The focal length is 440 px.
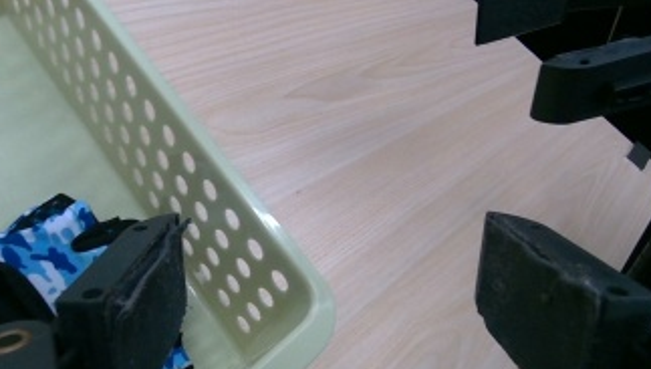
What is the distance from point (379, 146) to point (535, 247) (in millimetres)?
257

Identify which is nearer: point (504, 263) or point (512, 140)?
point (504, 263)

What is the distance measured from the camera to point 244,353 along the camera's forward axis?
19.6 cm

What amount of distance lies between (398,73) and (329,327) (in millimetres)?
303

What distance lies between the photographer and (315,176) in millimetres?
291

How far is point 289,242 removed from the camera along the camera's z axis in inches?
6.02

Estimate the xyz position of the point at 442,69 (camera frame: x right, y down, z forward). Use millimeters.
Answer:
(111, -110, 434)

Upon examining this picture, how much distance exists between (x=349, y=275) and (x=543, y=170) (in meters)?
0.24

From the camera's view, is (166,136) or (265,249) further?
(166,136)

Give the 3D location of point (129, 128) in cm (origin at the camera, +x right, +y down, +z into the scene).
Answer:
(-9.1, -2.6, 19.9)

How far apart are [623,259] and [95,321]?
0.41 m

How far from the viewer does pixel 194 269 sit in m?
0.20

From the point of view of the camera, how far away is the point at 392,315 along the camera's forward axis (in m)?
0.25

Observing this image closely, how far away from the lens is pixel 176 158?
178 millimetres

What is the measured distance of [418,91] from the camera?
395 mm

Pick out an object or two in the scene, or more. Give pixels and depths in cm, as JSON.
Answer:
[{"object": "basket wall", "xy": [204, 168], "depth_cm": 16.6}, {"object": "cloth", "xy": [37, 247], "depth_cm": 17.3}]

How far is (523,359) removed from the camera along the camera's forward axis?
0.08 metres

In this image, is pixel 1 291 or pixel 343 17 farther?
pixel 343 17
